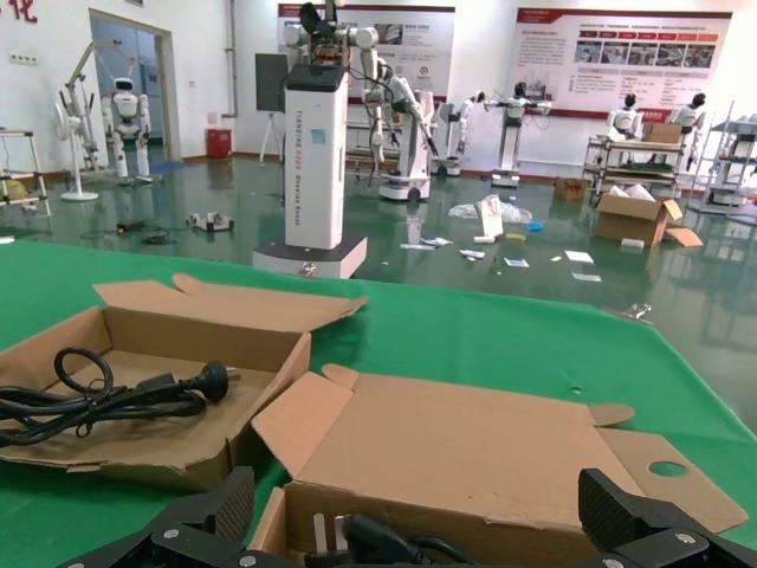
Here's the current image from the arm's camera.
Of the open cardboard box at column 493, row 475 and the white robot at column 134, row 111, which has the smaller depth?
open cardboard box
